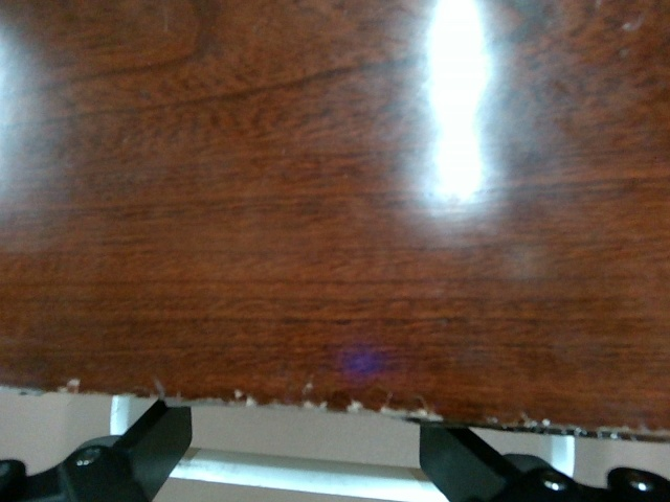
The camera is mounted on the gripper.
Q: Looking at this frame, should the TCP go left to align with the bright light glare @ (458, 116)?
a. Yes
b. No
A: b. No
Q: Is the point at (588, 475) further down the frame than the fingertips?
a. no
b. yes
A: b. yes
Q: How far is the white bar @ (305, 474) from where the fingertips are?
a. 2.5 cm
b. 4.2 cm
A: a. 2.5 cm
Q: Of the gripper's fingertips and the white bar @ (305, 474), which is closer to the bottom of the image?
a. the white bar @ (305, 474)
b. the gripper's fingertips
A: a. the white bar @ (305, 474)
